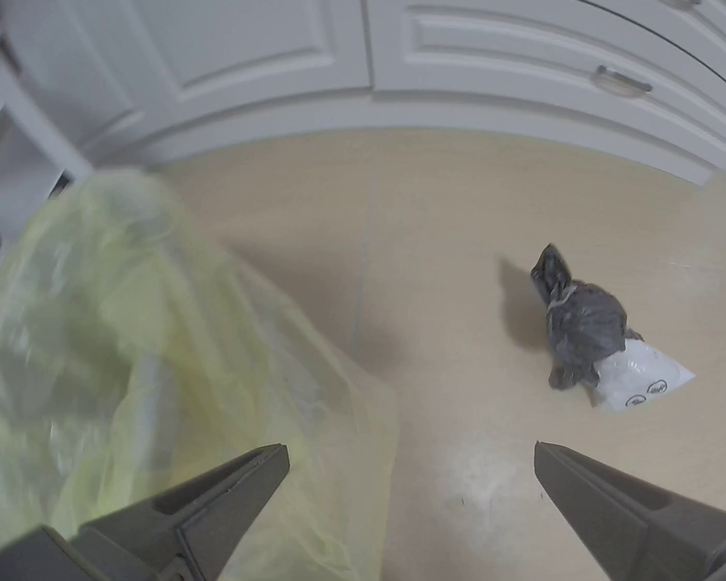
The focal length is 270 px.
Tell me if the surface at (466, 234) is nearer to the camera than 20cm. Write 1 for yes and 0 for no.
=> 0
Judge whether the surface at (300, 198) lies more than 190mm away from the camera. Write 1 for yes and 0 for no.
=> 1
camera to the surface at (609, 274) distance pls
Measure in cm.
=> about 28.2cm
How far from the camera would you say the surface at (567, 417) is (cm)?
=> about 22.5cm
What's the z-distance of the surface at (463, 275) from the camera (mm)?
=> about 315mm
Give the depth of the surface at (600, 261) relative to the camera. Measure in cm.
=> about 29.2cm
